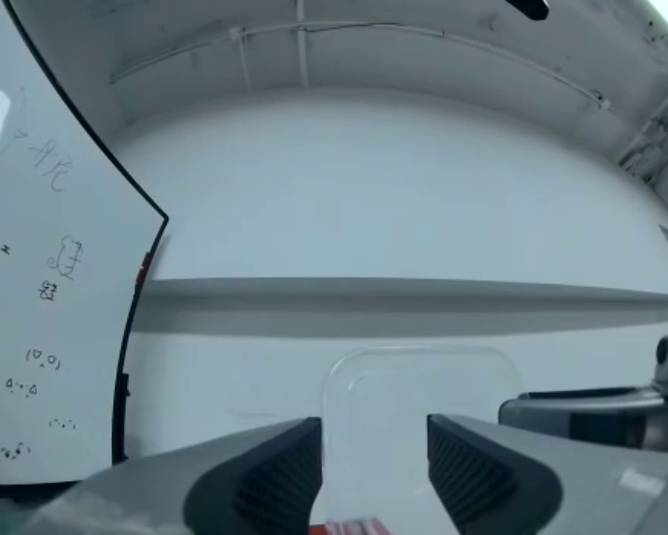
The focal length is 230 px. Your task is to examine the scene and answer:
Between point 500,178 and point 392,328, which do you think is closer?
point 392,328

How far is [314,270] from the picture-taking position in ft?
2.33

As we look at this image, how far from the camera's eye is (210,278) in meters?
0.73

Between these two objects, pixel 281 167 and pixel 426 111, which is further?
pixel 426 111

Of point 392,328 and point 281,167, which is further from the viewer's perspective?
point 281,167

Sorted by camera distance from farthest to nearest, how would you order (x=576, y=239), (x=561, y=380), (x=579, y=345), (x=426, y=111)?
(x=426, y=111) → (x=576, y=239) → (x=579, y=345) → (x=561, y=380)

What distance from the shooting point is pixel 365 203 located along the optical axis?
2.782 ft

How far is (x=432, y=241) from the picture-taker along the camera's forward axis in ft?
2.45

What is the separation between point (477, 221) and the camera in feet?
2.59

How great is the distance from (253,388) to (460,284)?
77.5 cm

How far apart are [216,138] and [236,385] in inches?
49.89

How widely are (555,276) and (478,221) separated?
38.0cm

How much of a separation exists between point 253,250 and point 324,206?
296mm

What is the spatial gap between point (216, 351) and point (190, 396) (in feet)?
0.61

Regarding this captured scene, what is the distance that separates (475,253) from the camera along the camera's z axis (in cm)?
71.3

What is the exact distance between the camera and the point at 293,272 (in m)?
0.71

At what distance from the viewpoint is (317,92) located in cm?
145.4

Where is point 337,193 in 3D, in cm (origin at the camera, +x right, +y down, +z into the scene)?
(1.1, -28.4, 88.2)

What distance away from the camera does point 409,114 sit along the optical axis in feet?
4.11

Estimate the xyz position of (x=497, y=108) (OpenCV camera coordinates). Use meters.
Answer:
(1.224, -1.326, 1.395)

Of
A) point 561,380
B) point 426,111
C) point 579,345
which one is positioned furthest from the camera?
point 426,111

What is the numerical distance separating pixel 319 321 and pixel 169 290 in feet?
1.98

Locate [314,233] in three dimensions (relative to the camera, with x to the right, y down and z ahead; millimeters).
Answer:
(-65, -114, 786)
